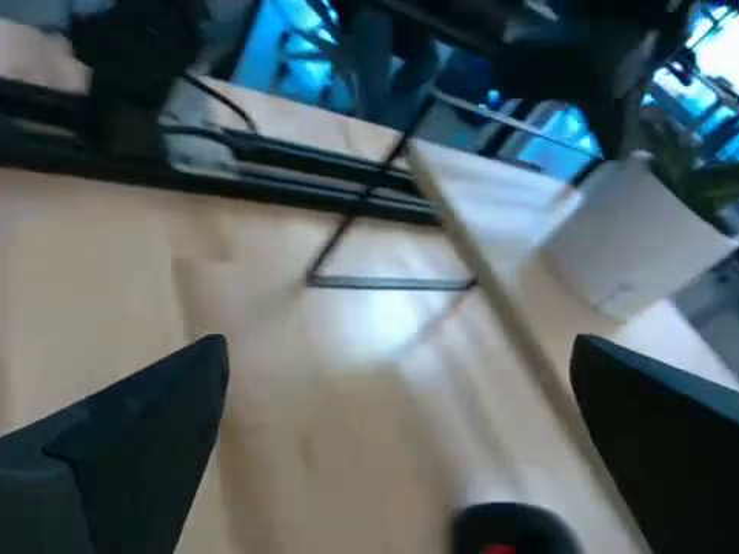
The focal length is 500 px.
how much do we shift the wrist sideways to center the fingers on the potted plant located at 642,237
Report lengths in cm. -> right 13.8 centimeters
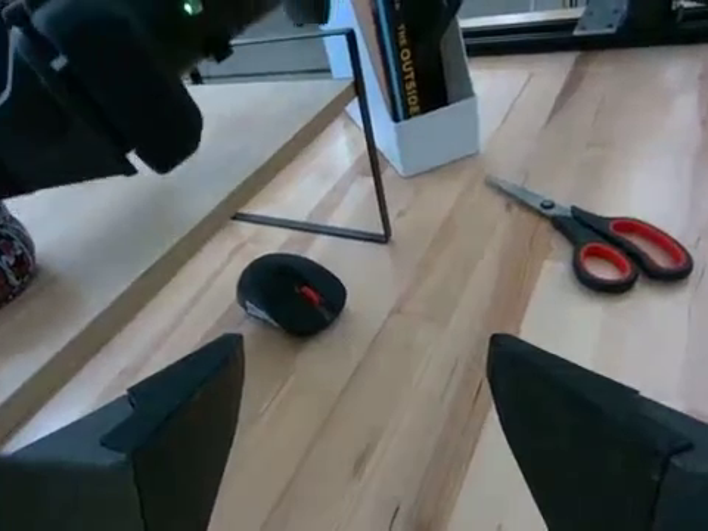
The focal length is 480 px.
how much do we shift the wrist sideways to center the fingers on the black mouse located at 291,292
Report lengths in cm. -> left 3.6 centimeters
